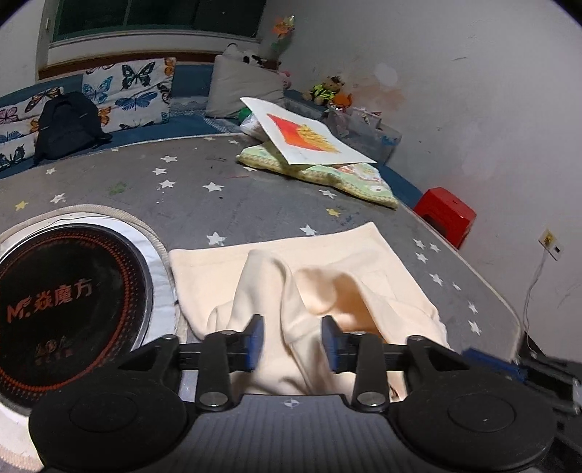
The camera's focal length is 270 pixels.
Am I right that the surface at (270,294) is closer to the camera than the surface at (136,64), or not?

Yes

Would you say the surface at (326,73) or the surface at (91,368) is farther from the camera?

The surface at (326,73)

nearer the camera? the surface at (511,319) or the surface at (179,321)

The surface at (179,321)

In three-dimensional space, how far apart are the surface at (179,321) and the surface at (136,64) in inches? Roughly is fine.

67 inches

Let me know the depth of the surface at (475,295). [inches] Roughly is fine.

14 inches

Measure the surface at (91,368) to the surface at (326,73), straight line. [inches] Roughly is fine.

87 inches

